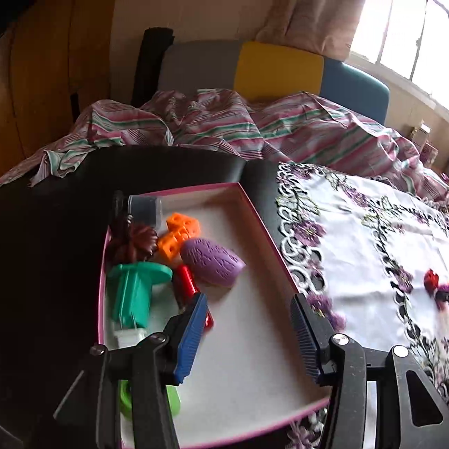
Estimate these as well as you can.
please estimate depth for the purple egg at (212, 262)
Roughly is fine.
~21 cm.
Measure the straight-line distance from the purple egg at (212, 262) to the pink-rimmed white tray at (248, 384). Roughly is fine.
~12 cm.
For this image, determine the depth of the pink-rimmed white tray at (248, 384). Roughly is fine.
~16 cm.
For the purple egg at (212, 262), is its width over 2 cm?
Yes.
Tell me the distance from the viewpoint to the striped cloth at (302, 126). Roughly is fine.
~61 cm.
